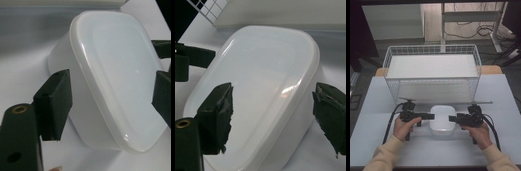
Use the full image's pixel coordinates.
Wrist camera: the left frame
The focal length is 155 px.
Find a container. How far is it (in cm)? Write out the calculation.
Location: (119, 78)
Edges: (81, 13), (142, 151)
Apparent size = sqrt((142 - 81)**2 + (151 - 13)**2) = 151 px
Actual size ~ 12.0 cm
Distance from the camera = focal length * actual size / apparent size = 155 * 12.0 / 151 = 12.3 cm
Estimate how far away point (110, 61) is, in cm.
12.8
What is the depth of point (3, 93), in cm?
12.4
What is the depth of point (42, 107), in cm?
7.2
